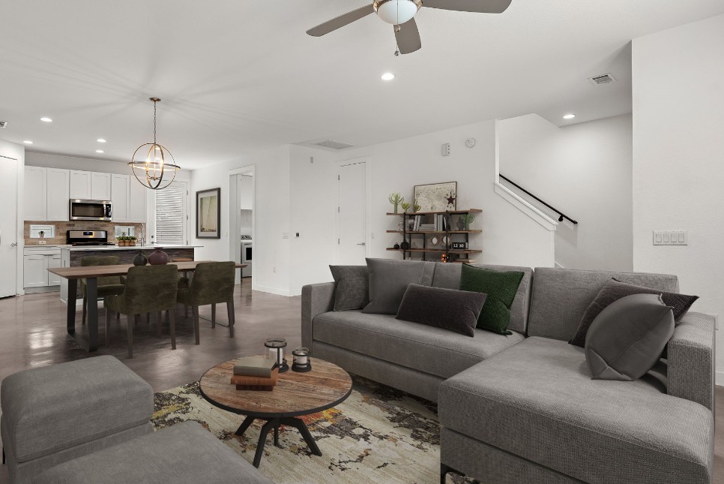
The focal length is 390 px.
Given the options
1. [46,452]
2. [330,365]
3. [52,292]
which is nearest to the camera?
[46,452]

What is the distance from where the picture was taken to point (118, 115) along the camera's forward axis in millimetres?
4986

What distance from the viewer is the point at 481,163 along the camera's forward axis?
18.9 feet

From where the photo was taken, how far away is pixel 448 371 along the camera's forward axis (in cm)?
231

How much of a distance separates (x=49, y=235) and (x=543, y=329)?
8.61m

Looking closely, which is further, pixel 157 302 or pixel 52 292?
pixel 52 292

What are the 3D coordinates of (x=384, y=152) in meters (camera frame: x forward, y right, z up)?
(6.91, 0.37, 1.56)

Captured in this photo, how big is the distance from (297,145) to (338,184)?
1145 mm

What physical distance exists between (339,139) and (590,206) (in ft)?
13.2

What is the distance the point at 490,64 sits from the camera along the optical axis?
3783mm

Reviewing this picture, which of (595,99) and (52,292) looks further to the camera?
(52,292)

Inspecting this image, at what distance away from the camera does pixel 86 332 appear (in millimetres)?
4117

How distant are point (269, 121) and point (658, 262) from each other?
4599mm

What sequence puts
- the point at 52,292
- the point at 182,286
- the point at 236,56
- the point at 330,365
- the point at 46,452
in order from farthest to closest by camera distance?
the point at 52,292 → the point at 182,286 → the point at 236,56 → the point at 330,365 → the point at 46,452

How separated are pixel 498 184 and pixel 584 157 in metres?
1.64

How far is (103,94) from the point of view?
4.20 metres

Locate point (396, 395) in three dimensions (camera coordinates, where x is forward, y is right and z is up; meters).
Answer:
(2.69, 0.22, -1.04)

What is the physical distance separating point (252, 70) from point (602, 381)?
11.9 ft

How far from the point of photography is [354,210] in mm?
7300

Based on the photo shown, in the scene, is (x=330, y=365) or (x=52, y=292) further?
(x=52, y=292)

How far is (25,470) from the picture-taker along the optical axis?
140 cm

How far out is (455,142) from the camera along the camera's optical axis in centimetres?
604

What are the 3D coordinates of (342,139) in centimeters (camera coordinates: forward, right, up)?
(665, -35, 173)
